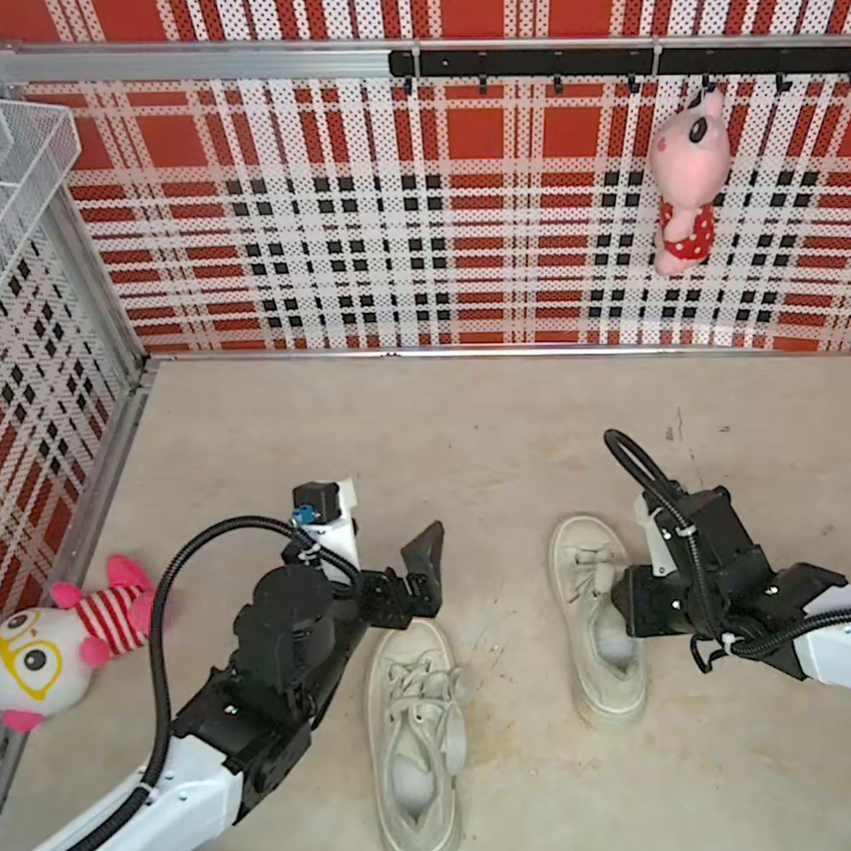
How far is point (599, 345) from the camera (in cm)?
128.7
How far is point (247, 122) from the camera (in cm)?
99.6
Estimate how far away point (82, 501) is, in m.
1.140
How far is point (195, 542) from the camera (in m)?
0.686
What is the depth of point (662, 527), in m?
0.712
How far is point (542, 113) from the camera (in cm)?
99.1
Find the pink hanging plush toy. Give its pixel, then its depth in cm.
(689, 158), 92.7 cm
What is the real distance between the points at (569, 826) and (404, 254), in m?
0.747
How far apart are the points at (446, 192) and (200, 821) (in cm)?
78.7
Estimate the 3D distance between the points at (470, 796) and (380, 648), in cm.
17.6
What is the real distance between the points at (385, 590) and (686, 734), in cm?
38.8
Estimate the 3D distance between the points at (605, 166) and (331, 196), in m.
0.349
